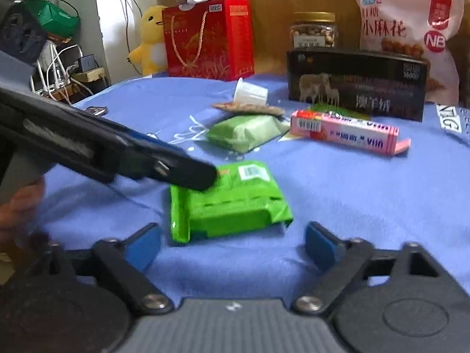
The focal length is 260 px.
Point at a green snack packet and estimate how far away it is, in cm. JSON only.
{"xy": [245, 199], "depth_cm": 16.8}
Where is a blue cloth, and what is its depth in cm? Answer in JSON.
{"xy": [449, 194], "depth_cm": 16.1}
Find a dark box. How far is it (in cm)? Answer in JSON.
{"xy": [364, 82], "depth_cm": 30.8}
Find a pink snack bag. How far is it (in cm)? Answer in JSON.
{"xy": [403, 20], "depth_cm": 34.2}
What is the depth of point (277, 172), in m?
0.222
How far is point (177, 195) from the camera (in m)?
0.183
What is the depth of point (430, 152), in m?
0.216
